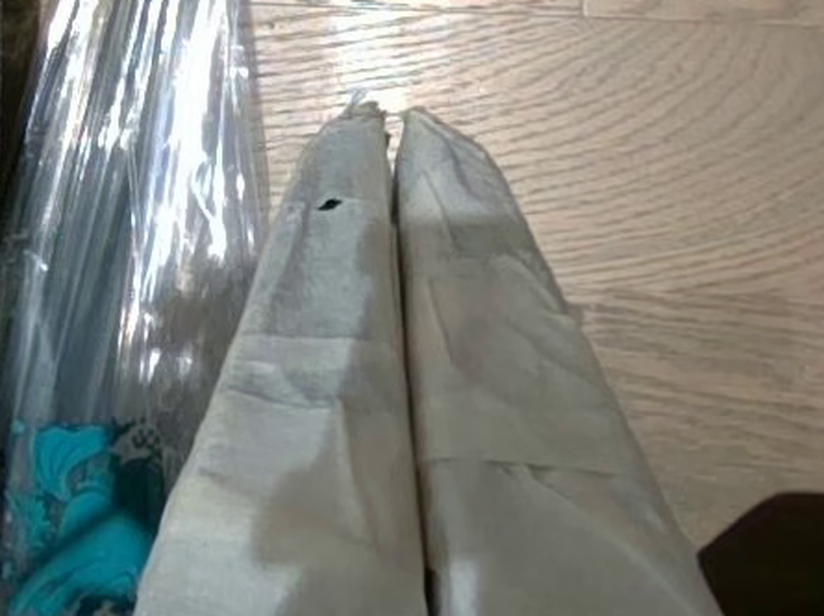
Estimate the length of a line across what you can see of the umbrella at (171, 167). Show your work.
Physical size ≈ 11.0 cm
Edge pixels: (24, 143), (261, 183)
Size in the image = √((261 - 24)² + (183 - 143)²) = 240 px
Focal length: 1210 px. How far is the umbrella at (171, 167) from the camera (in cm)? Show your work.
Depth = focal length × physical size / size in the image = 1210 × 11.0 / 240 = 55.5 cm
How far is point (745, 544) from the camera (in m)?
0.593
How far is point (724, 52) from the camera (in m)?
0.584
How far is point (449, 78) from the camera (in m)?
0.589
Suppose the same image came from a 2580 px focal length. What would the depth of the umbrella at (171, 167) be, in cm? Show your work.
Depth = focal length × physical size / size in the image = 2580 × 11.0 / 240 = 118.2 cm
